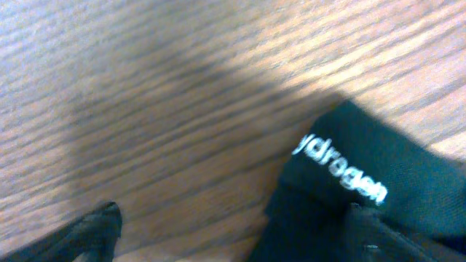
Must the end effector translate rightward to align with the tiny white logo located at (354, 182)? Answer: yes
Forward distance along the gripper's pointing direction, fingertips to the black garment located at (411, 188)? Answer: Estimated 0.9 cm.
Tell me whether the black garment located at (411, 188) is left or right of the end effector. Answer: I'm going with right.
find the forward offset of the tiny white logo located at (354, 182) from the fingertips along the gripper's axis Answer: Estimated 0.8 cm.
